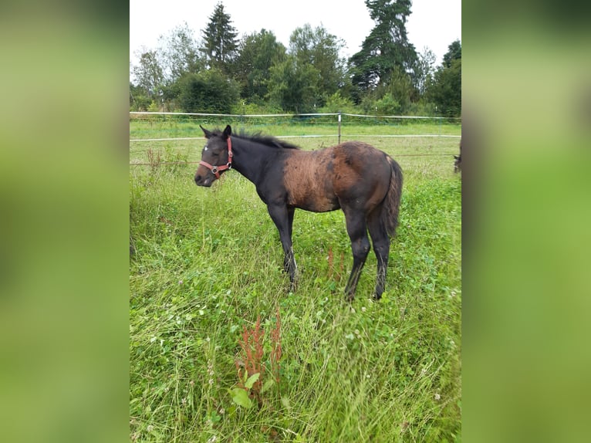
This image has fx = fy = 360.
Physically, the horse @ (315,190) is about 1.6 meters in length.
The distance from the camera to the horse @ (315,190) is 2.6 meters.
